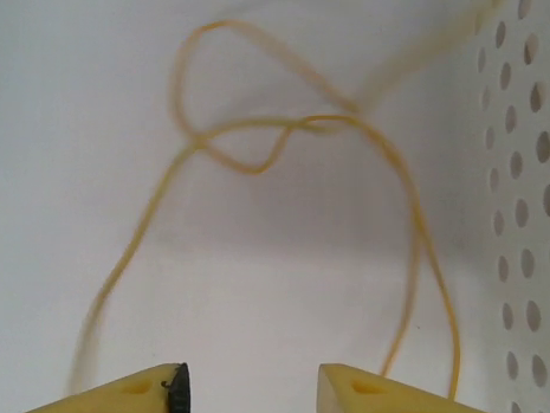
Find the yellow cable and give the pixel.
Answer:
(261, 127)

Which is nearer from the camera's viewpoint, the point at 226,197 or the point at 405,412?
the point at 405,412

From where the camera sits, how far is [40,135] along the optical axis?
0.625 feet

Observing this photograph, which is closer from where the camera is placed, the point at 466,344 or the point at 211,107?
the point at 466,344

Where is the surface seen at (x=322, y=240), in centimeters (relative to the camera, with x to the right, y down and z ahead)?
(1.7, 1.3, 17.4)

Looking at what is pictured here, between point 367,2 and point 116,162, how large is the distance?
122 mm

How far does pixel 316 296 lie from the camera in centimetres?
17.0

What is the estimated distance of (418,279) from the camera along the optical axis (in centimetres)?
16.9

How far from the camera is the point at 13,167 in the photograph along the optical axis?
0.188 m

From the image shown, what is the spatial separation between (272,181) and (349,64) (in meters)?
0.057

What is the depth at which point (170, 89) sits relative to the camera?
192 mm

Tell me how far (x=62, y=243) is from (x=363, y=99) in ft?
0.433

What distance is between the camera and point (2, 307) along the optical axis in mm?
175

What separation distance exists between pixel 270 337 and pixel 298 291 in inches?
0.77

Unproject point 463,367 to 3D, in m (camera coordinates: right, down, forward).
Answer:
(0.064, 0.055, 0.160)

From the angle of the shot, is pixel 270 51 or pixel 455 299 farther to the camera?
pixel 270 51

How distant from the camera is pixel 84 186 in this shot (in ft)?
0.606

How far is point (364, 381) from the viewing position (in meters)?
0.081
